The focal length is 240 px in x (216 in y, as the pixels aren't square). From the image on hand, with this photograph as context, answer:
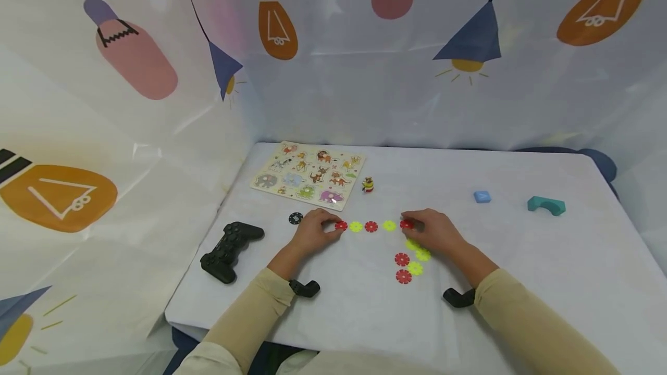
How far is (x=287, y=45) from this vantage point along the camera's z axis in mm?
538

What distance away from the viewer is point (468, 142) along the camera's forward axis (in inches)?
27.24

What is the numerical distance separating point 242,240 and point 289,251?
14.5cm

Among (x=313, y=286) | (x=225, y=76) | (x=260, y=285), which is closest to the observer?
(x=260, y=285)

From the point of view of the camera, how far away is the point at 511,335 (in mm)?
382

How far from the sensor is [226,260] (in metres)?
0.54

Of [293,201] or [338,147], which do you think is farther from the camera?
[338,147]

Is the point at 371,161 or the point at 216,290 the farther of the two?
the point at 371,161

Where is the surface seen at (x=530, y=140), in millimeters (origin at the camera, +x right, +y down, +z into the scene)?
(529, -145, 641)

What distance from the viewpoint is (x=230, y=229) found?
586 millimetres

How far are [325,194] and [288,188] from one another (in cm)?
11.3

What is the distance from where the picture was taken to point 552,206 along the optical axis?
546 millimetres

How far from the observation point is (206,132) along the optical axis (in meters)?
0.52

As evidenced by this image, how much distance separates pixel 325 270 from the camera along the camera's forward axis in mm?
537

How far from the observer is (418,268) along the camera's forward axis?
1.715 feet

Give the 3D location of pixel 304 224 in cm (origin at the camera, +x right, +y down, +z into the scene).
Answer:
(-6.8, 9.1, 55.0)

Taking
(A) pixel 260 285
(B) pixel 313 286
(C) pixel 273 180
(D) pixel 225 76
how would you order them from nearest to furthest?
(A) pixel 260 285, (B) pixel 313 286, (D) pixel 225 76, (C) pixel 273 180

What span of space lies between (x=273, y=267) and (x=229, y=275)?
0.13 metres

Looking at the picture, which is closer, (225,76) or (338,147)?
(225,76)

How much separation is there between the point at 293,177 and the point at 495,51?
1.879 ft

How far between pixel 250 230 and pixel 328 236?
20.0 cm

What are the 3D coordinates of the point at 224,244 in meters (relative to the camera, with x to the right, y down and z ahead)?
(-0.256, 0.145, 0.560)

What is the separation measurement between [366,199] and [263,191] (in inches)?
11.65
